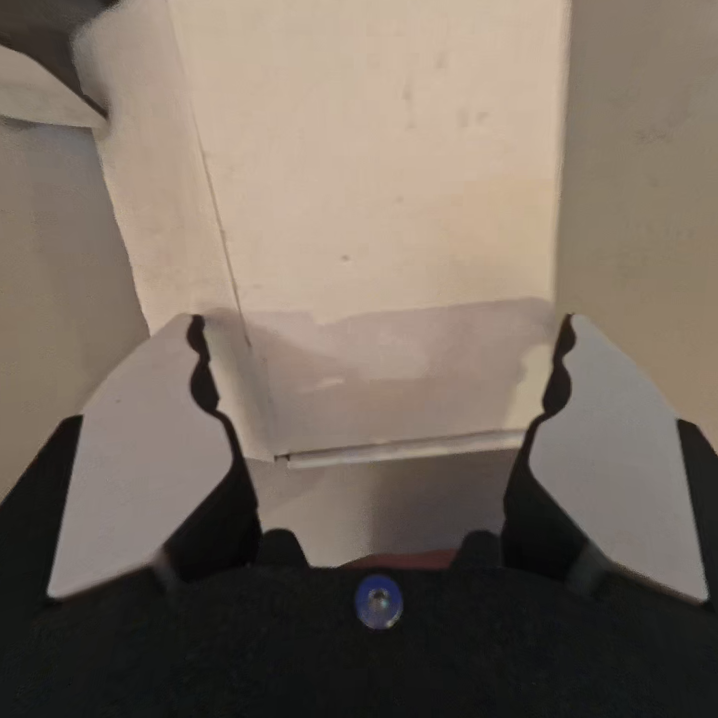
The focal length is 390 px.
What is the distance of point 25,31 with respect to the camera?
5.43 inches

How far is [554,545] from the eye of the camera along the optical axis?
66 mm

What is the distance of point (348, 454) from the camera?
0.492 feet

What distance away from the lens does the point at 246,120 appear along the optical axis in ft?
0.350

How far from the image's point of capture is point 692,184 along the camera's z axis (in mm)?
181

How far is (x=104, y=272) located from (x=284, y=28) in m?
0.125

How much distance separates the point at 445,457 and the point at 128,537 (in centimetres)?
18.5

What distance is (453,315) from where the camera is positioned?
0.126 m

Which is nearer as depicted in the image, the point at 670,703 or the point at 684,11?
the point at 670,703

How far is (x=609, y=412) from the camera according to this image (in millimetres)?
80

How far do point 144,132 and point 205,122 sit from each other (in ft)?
0.077

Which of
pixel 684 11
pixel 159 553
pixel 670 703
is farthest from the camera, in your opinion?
pixel 684 11

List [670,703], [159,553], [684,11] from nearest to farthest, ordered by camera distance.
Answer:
[670,703], [159,553], [684,11]

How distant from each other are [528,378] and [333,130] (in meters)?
0.102

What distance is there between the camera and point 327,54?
9.9 centimetres

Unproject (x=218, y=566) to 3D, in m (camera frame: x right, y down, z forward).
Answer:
(-0.025, 0.037, 0.074)

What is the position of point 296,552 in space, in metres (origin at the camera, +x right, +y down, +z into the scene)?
(-0.009, 0.028, 0.061)

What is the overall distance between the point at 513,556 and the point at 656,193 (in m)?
0.206

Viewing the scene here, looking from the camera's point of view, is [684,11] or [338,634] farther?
[684,11]

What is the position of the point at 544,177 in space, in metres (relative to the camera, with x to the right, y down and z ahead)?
(0.055, -0.054, 0.108)

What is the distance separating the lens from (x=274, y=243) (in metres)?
0.120

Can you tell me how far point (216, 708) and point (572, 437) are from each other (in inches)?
2.68
